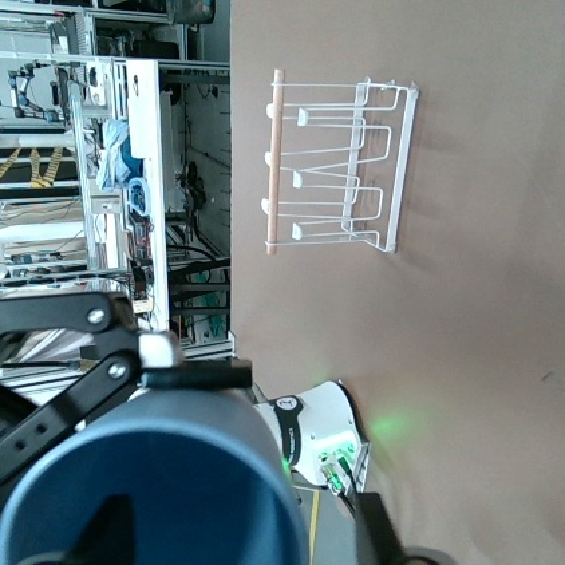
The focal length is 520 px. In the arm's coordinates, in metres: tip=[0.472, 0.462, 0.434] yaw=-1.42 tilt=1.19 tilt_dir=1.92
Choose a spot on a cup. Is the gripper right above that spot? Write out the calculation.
Cup: at (154, 537)
Where the gripper would land: (273, 503)
Error right in the image ≈ -0.021 m
Error up in the image ≈ -0.018 m
Image right, in the arm's axes = (cos(yaw), sin(yaw)) = (cos(-1.42), sin(-1.42)) = (0.150, -0.989)
Image up, in the arm's axes = (-sin(yaw), cos(yaw)) = (0.989, 0.150)
Move = error right × image right + error up × image up = -0.021 × (0.150, -0.989) + (-0.018) × (0.989, 0.150) = (-0.021, 0.018) m
New position = tip + move = (0.472, 0.462) + (-0.021, 0.018) = (0.451, 0.480) m
Distance to move = √((-0.021)² + 0.018²) = 0.028 m
Lined up (within 0.02 m)? 0.028 ≥ 0.02, so no
